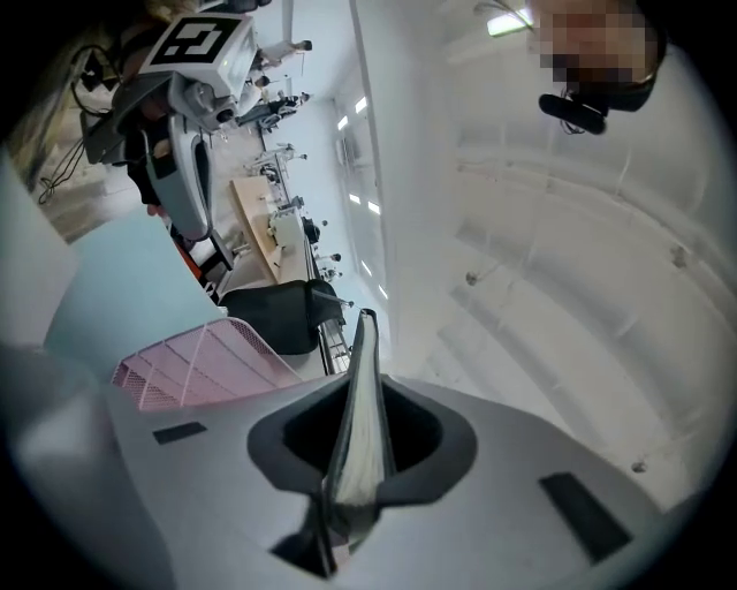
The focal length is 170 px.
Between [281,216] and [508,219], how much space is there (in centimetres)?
266.2

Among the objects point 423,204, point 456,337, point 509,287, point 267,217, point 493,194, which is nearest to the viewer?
point 267,217

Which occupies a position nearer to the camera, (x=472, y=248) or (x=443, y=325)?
(x=472, y=248)

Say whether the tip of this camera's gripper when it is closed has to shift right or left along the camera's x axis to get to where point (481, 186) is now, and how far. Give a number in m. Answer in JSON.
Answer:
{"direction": "right", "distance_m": 1.585}

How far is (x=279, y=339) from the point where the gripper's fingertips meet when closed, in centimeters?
71.5

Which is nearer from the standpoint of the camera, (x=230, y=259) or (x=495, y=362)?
(x=230, y=259)

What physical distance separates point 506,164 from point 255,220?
103.45 inches

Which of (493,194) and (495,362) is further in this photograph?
(495,362)

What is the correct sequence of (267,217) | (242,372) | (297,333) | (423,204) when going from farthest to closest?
(423,204), (267,217), (297,333), (242,372)

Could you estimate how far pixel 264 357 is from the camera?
0.691 feet

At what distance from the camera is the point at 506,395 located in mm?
2634

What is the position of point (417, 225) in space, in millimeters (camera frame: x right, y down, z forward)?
(885, -1212, 2961)

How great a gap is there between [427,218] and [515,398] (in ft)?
12.454

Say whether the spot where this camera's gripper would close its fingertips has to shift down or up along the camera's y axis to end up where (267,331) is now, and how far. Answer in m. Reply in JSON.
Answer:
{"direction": "down", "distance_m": 0.124}

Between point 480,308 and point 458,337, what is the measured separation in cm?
110.7

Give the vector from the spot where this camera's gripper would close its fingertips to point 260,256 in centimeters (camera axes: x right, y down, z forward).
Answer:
(-73.9, -30.3, 97.6)

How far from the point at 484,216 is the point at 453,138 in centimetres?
125.5

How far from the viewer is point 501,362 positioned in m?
2.732

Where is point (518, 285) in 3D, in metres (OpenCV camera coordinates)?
(2.187, -0.105, 2.066)

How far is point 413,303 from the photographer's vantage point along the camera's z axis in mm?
4216

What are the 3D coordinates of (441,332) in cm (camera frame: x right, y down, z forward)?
(201.0, 110.0, 450.3)

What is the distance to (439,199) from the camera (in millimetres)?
2647

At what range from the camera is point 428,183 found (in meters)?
2.471

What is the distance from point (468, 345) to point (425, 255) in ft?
7.509

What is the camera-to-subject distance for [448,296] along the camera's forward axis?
388.3 centimetres

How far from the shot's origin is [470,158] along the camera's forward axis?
6.013 feet

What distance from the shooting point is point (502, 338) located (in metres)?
2.660
